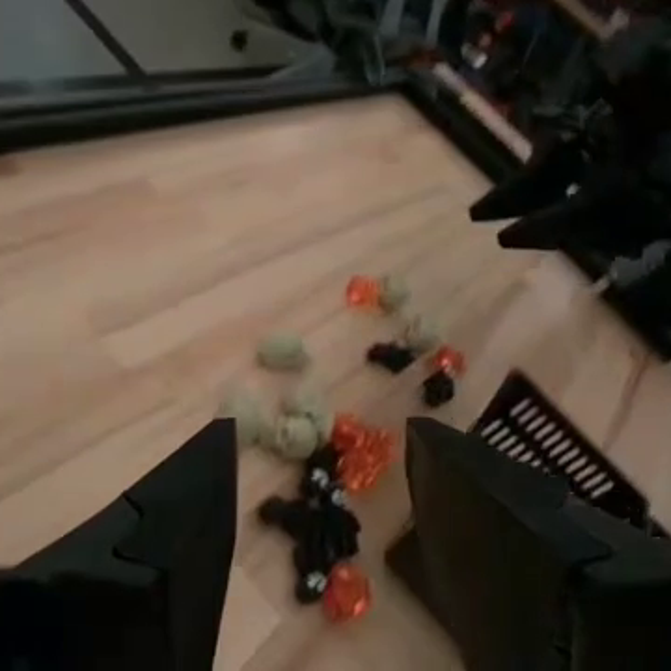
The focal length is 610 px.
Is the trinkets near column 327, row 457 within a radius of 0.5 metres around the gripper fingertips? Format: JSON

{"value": true}

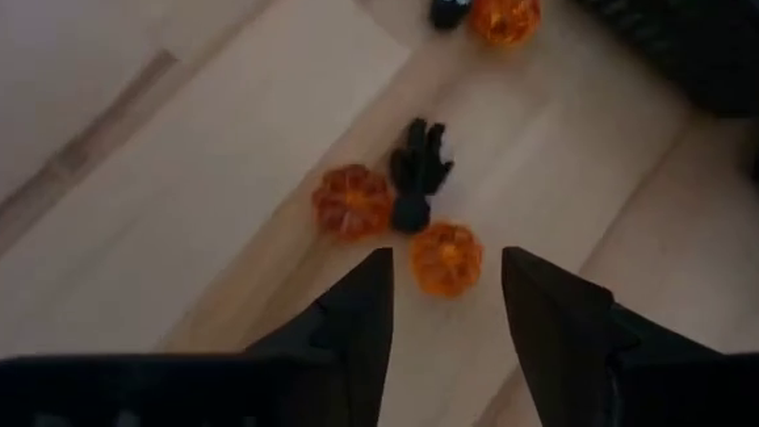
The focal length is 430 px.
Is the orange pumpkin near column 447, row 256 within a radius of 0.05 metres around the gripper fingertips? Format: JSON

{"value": true}

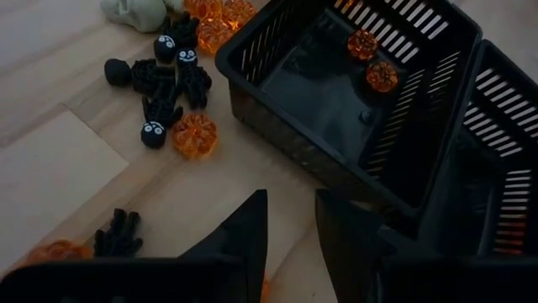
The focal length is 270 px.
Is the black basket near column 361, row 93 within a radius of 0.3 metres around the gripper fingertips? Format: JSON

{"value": true}

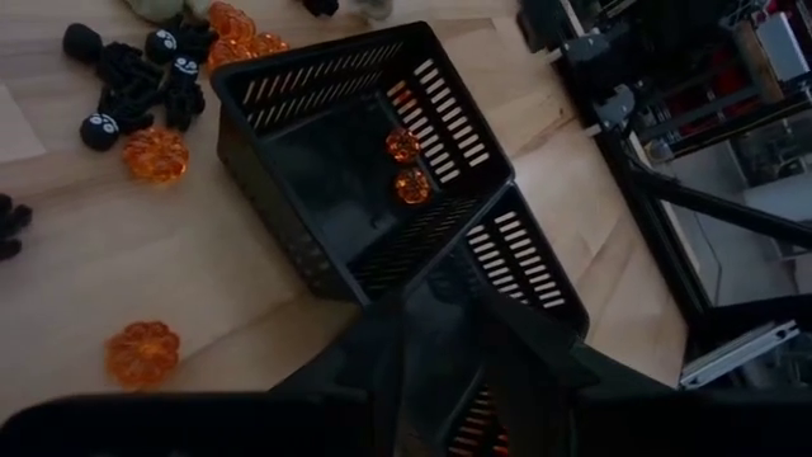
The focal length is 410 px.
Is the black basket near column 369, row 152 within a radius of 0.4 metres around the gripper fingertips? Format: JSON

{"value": true}

